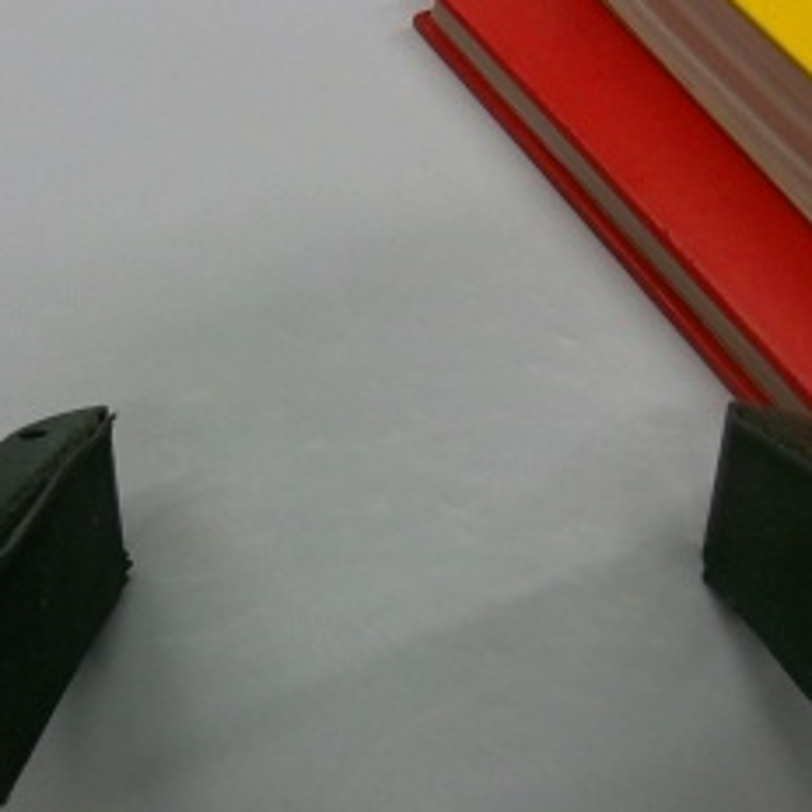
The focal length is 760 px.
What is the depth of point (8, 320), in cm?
12.3
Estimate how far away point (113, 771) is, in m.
0.09
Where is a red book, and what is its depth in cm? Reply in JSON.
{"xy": [810, 348], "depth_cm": 10.4}
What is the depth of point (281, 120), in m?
0.14
